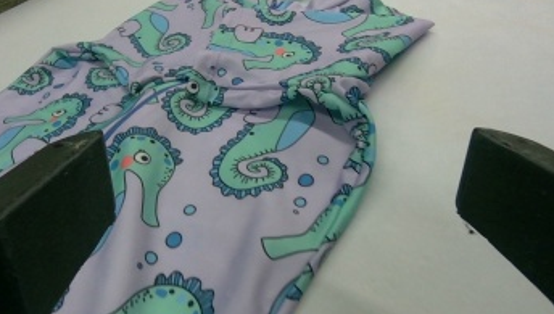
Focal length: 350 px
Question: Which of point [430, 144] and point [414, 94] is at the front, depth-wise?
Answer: point [430, 144]

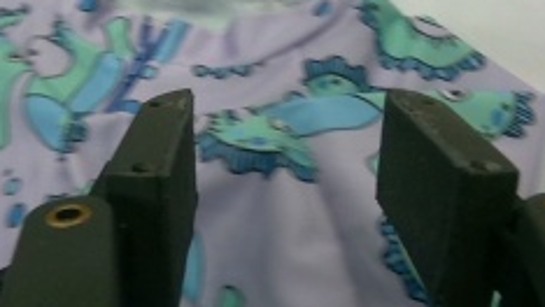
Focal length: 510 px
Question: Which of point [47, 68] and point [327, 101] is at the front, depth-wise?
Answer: point [327, 101]

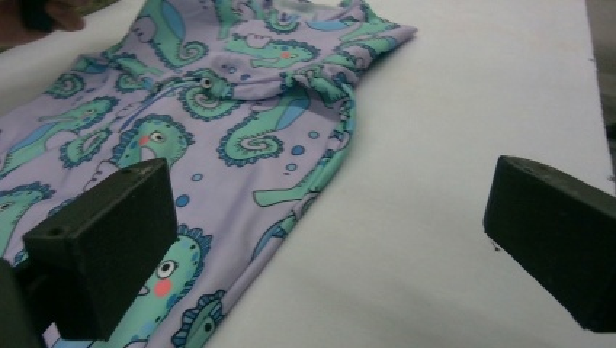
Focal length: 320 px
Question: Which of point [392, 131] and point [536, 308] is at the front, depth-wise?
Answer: point [536, 308]

